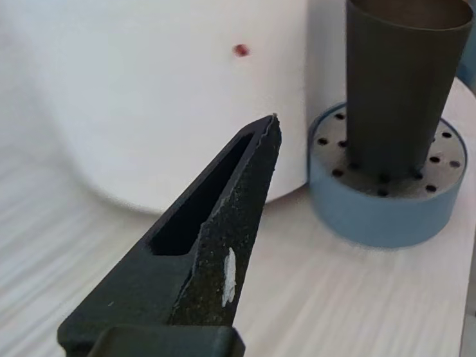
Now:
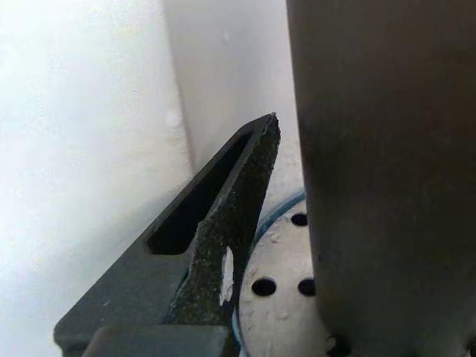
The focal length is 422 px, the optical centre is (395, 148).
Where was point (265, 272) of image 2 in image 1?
[323, 136]
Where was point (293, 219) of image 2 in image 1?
[337, 115]
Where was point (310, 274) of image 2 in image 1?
[344, 138]
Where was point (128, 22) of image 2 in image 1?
[297, 29]
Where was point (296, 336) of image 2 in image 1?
[337, 159]
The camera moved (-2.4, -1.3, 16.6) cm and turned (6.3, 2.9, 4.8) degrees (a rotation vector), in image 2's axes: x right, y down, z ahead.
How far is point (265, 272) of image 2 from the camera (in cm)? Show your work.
Same point in image 1: (323, 136)
Lens distortion: small
Without the rotation = (323, 136) rotated by (-6.3, -2.9, -4.8) degrees = (302, 190)
Parallax in y = 190 - 272 = -82 px
Pixels from centre = 190 - 148 = 42 px
Depth = (focal length * move down - pixels from centre * move ahead) / parallax = (422 * (-1.3) - 42 * 16.6) / (-82) = (-548.6 - 697.2) / (-82) = -1245.8 / (-82) = 15.2 cm
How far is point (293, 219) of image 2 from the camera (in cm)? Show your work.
Same point in image 1: (337, 115)
Lens distortion: small
Without the rotation = (337, 115) rotated by (-6.3, -2.9, -4.8) degrees = (315, 167)
Parallax in y = 167 - 219 = -52 px
Pixels from centre = 167 - 148 = 19 px
Depth = (focal length * move down - pixels from centre * move ahead) / parallax = (422 * (-1.3) - 19 * 16.6) / (-52) = (-548.6 - 315.4) / (-52) = -864 / (-52) = 16.6 cm
